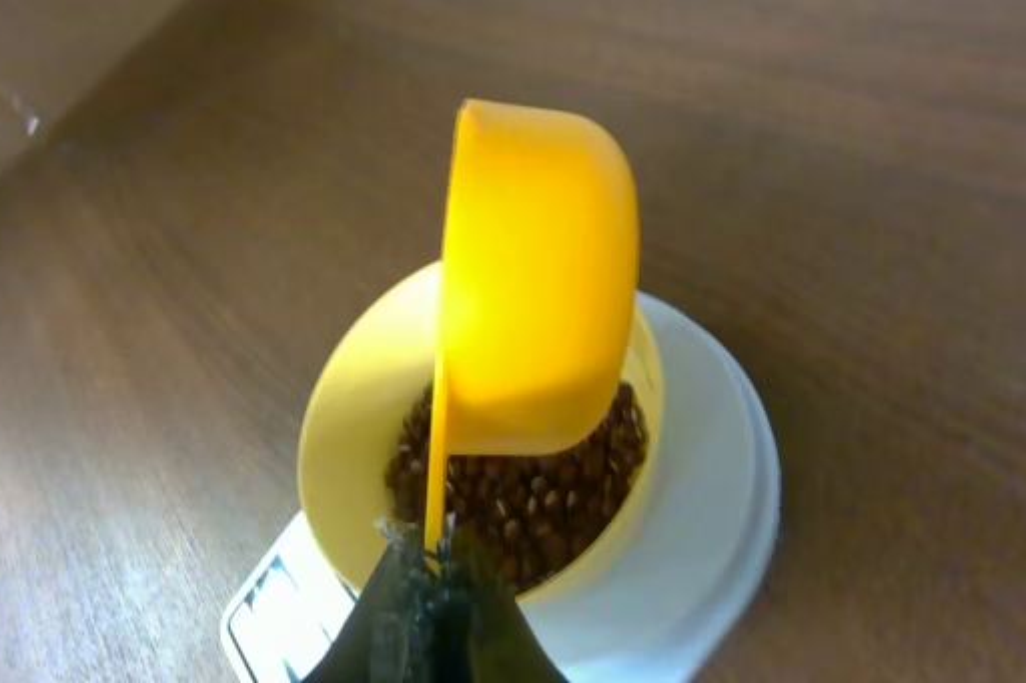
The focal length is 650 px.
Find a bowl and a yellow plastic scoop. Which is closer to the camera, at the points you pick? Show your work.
Bowl: pixel (377, 373), depth ≈ 24.0 cm
Yellow plastic scoop: pixel (542, 201), depth ≈ 11.3 cm
Compare the depths: 11.3 < 24.0
Answer: yellow plastic scoop
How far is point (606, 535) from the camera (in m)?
0.17
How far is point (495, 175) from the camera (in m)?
0.11
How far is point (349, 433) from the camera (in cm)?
23.1
